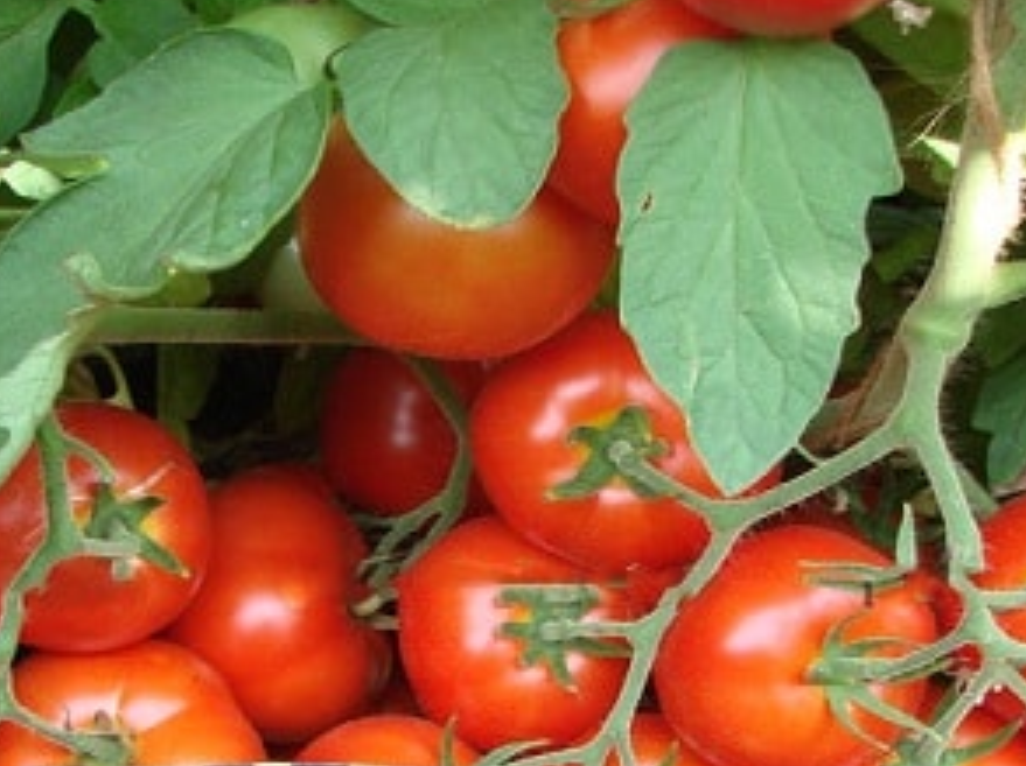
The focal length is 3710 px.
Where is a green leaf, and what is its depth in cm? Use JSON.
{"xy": [110, 243], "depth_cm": 95.5}
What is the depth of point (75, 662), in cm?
108.3
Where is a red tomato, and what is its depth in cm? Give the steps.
Pixel: (442, 264)
Endpoints: (299, 232), (593, 299)
Apparent span = sqrt((593 - 299)^2 + (299 - 232)^2) = 302 px
True span ≈ 8.1 cm
Depth = focal length * true span / apparent span = 3710 * 8.1 / 302 = 99.5 cm
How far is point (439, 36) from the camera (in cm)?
95.7
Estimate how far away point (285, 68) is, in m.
0.973
